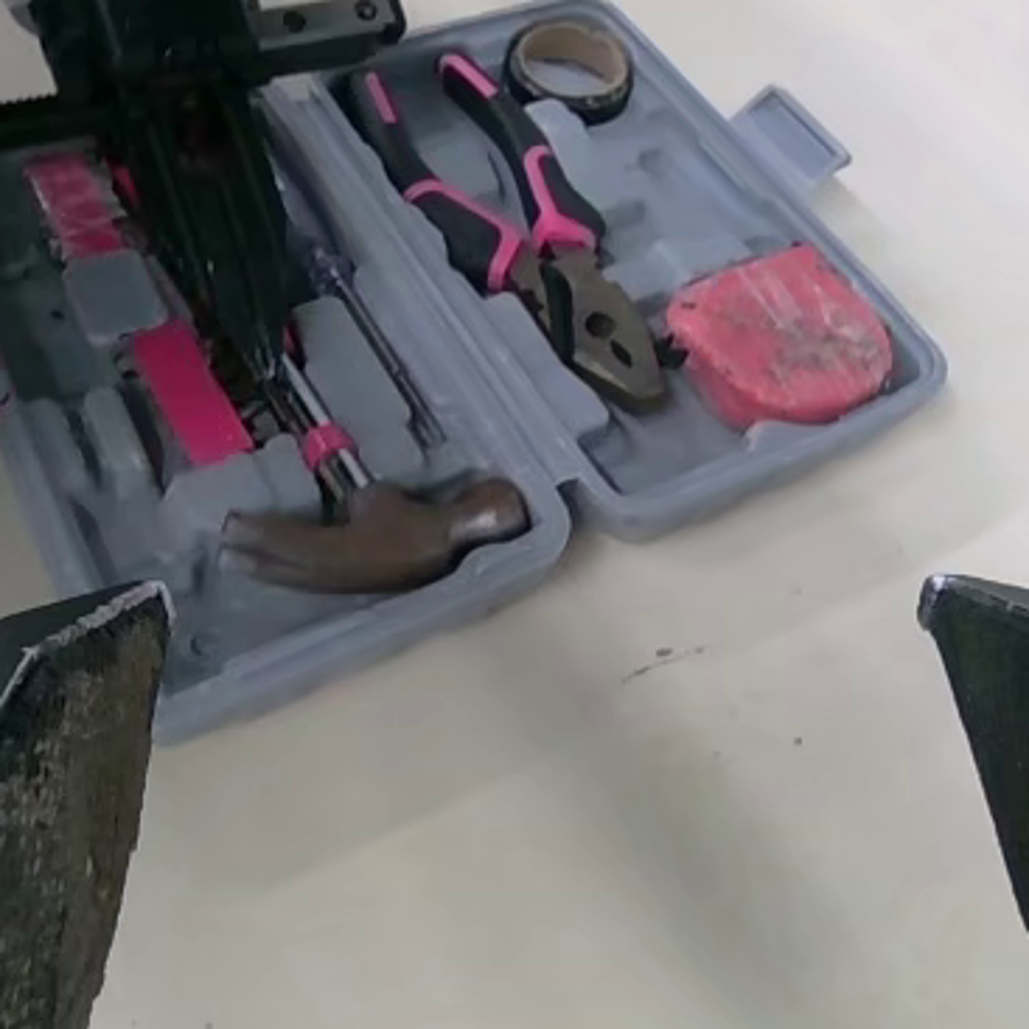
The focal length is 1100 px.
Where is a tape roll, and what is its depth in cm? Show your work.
Location: (570, 60)
Opposite edges: (510, 44), (632, 86)
Apparent size = √((632 − 510)² + (86 − 44)²) = 129 px
True size ≈ 4.3 cm
Distance from the camera = focal length × true size / apparent size = 1100 × 4.3 / 129 = 36.7 cm
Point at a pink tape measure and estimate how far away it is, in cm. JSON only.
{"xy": [775, 340], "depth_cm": 30.6}
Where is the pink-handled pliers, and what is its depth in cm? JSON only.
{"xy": [562, 214], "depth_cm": 32.3}
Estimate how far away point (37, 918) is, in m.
0.070
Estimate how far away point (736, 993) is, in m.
0.238
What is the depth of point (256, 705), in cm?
24.9
